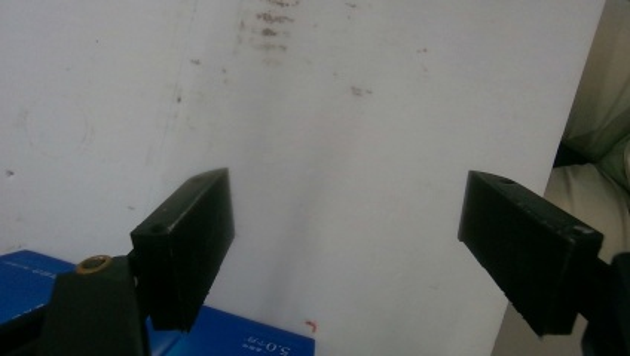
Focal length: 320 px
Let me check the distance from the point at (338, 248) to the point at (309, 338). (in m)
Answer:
~0.08 m
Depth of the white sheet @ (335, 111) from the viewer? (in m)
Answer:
~0.25 m
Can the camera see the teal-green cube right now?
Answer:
no
